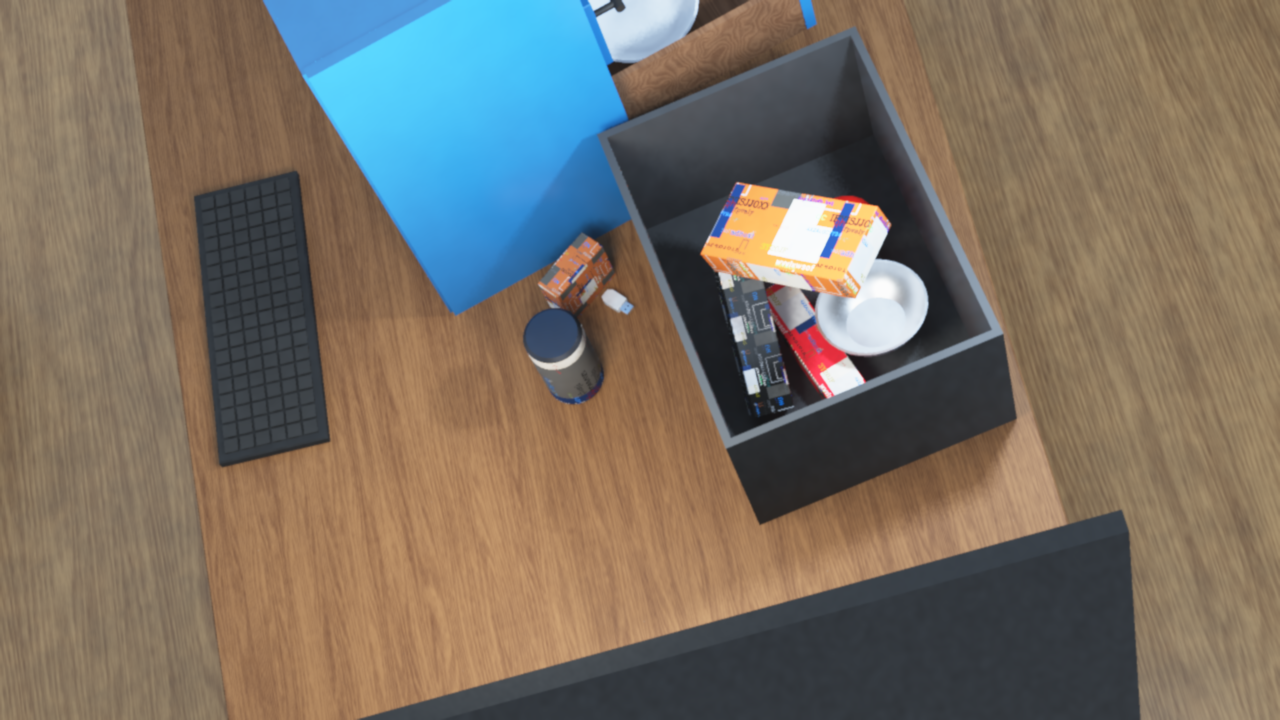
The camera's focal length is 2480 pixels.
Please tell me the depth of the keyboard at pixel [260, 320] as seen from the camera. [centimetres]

289

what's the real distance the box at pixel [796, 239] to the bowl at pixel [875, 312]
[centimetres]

18

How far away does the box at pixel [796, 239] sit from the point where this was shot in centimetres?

258

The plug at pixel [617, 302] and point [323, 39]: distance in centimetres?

56

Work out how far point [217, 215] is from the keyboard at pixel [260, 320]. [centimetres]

16

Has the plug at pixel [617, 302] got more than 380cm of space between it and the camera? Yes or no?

no

